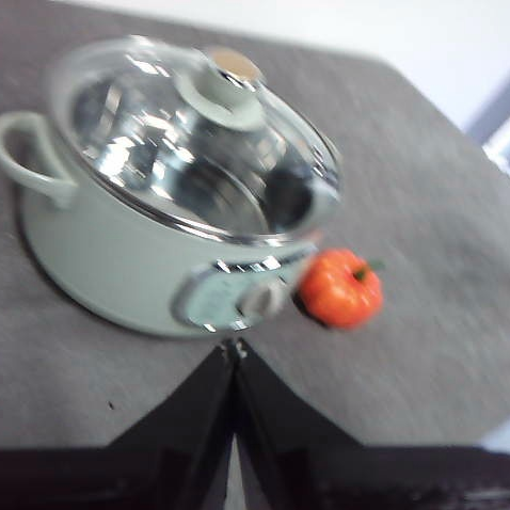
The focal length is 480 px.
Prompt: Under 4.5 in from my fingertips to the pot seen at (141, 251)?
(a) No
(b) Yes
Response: a

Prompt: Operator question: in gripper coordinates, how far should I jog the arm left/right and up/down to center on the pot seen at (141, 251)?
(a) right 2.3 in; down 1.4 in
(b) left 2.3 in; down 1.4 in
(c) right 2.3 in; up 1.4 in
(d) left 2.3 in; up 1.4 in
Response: b

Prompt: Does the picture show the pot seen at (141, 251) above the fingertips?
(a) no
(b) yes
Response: b

